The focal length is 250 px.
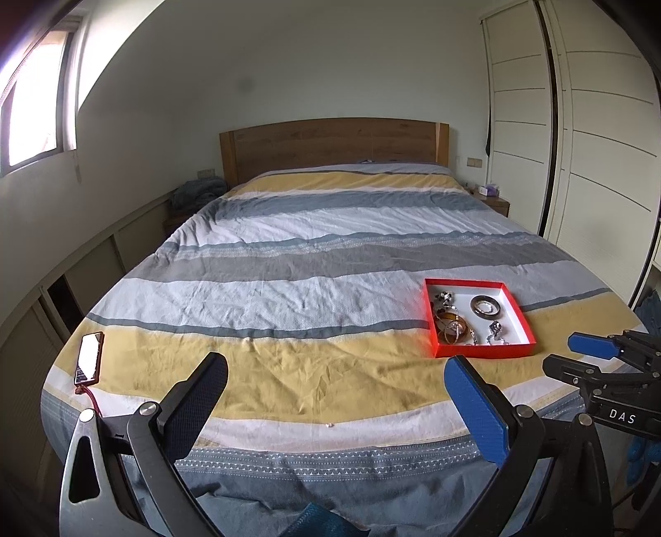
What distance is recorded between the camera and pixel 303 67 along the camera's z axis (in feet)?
4.689

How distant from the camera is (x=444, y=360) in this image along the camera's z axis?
14.94 inches

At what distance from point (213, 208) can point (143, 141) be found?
0.897 meters

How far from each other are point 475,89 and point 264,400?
2575 mm

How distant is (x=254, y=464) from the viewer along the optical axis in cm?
22.7

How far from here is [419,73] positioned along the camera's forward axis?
57.98 inches

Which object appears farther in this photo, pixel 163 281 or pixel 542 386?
pixel 163 281

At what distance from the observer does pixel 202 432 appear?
0.898 feet

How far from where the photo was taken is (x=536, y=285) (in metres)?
0.539

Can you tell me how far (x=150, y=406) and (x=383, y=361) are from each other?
0.370m

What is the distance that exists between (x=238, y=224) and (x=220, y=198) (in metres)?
0.518

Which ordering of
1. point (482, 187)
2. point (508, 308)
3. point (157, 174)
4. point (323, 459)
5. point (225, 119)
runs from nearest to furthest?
point (323, 459), point (508, 308), point (157, 174), point (225, 119), point (482, 187)

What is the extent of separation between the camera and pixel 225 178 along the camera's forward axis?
1.813 metres

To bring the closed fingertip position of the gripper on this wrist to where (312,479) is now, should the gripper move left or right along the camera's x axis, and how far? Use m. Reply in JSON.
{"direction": "left", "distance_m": 0.025}

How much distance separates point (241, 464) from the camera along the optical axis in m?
0.223

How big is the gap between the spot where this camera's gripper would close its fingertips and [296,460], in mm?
208

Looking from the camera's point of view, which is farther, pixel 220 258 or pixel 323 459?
pixel 220 258

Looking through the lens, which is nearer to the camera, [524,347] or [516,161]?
[524,347]

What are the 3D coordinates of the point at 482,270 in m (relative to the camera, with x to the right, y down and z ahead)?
(0.400, -0.030, 0.612)

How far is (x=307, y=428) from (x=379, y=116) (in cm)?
206.4

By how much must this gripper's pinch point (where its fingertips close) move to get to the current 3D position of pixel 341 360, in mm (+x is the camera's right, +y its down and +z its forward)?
(9, 94, 269)

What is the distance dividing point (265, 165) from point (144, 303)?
1597mm

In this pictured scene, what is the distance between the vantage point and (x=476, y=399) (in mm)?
77

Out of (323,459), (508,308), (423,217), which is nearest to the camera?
(323,459)

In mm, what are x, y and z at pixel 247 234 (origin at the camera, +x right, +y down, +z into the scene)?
(-330, -177, 905)

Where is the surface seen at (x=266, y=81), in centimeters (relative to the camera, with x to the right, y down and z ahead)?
(-53.5, -154.6, 146.5)

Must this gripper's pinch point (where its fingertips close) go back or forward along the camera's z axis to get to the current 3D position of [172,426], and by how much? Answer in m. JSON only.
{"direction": "back", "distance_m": 0.071}
